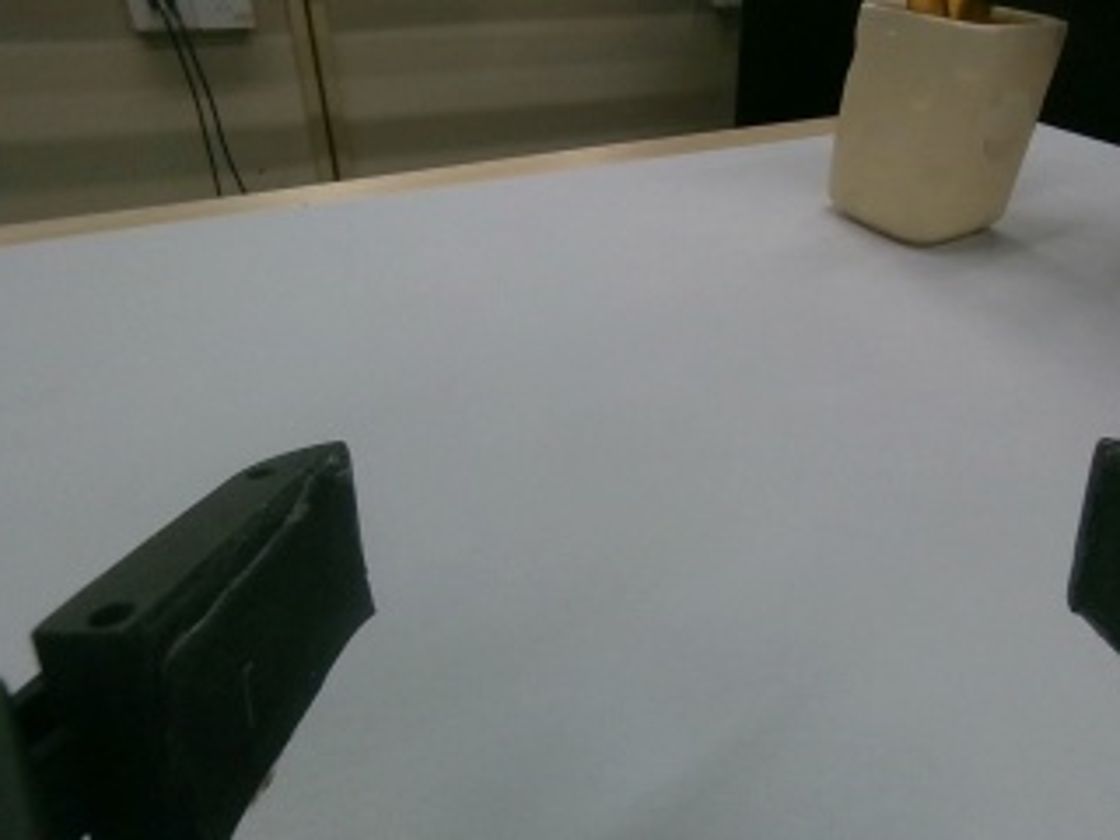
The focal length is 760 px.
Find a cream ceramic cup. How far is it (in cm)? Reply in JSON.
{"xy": [946, 78], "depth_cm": 35.7}
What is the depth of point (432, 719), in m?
0.170
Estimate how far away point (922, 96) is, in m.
0.368
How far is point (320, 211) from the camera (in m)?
0.403
